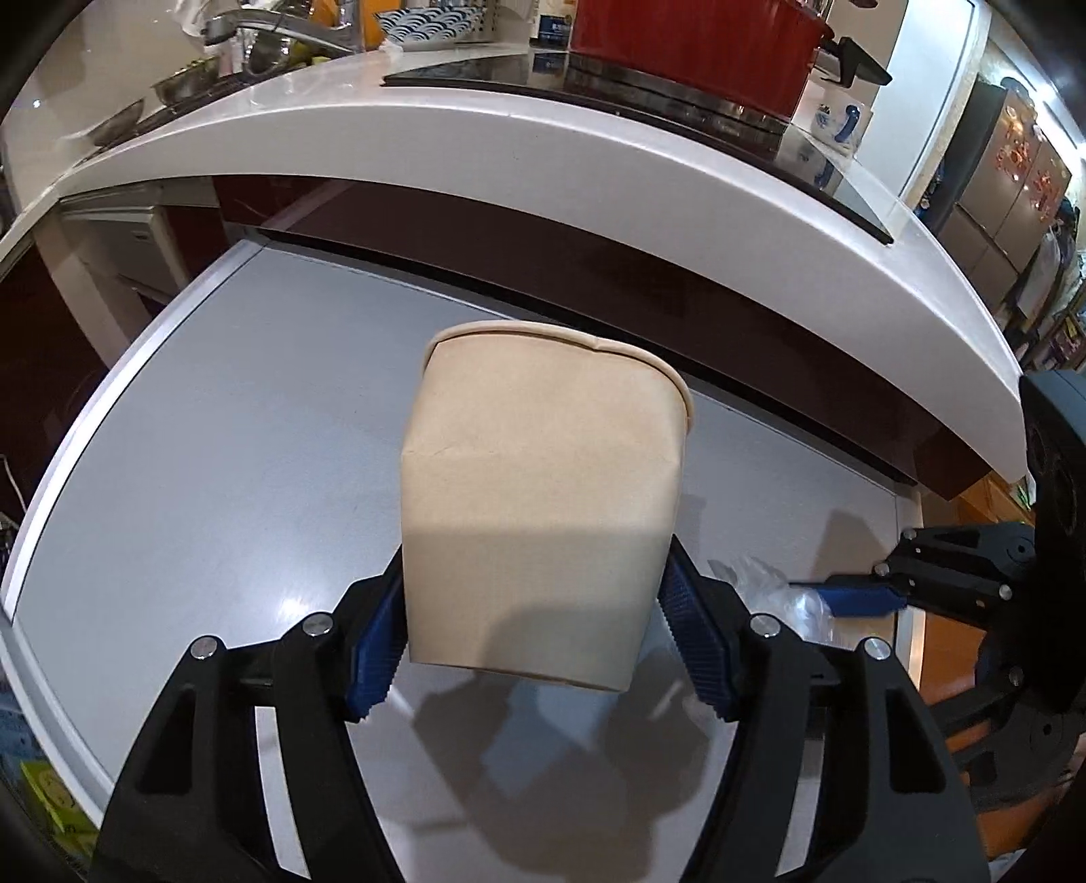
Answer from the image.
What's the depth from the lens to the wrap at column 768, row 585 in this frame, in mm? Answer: I'd estimate 137 mm.
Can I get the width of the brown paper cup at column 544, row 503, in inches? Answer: Roughly 2.6 in.
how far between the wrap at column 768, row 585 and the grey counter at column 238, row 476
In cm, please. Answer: Straight line: 23.4 cm.
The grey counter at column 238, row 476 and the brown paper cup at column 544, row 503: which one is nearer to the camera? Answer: The brown paper cup is nearer the lens.
